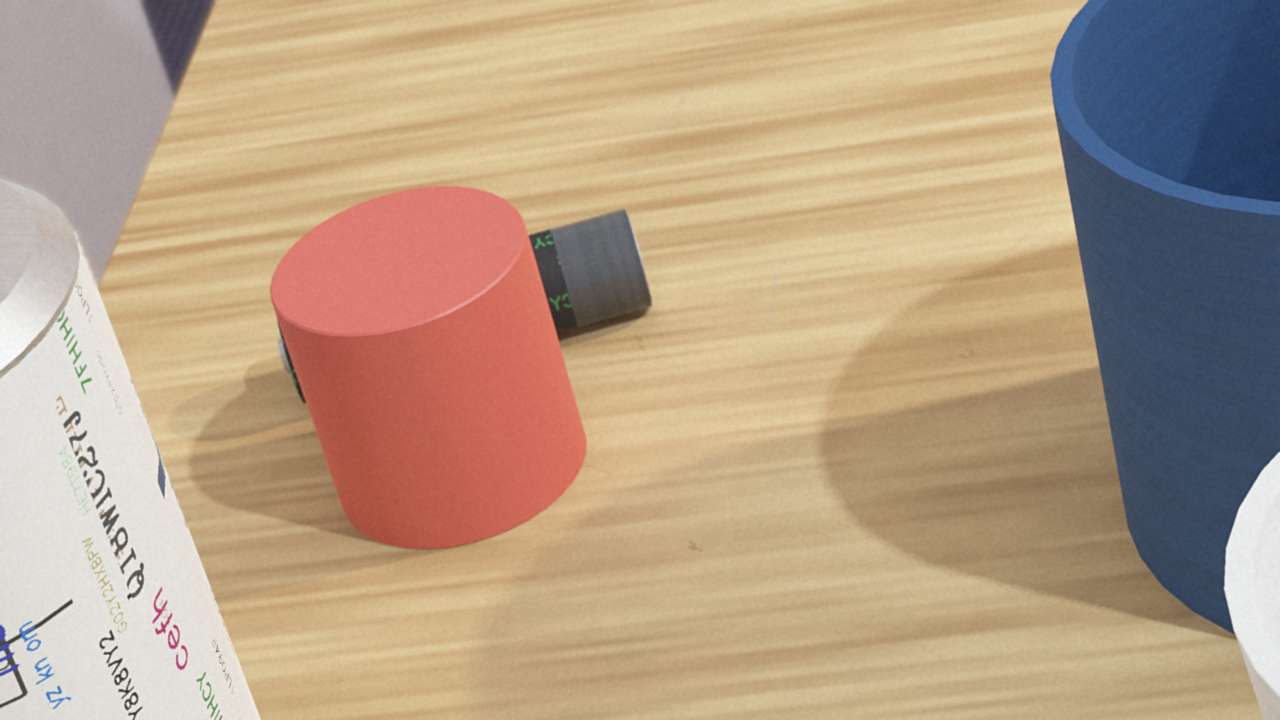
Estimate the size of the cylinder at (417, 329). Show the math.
Real size ≈ 6.0 cm
Endpoints: (379, 197), (479, 540)
Size in the image = √((479 − 379)² + (540 − 197)²) = 357 px
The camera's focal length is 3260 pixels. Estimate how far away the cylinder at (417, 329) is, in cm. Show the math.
Depth = focal length × real size / size in the image = 3260 × 6.0 / 357 = 54.8 cm
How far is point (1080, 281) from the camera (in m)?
0.561
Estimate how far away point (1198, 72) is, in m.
0.501
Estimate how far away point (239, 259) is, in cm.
63.1
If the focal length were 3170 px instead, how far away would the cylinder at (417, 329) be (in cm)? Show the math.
Depth = focal length × real size / size in the image = 3170 × 6.0 / 357 = 53.3 cm
